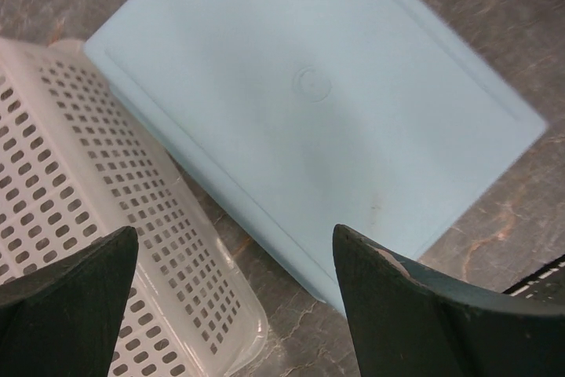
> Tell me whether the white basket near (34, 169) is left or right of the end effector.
left
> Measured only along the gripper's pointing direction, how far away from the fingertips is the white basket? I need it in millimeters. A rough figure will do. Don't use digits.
sixty-seven millimetres
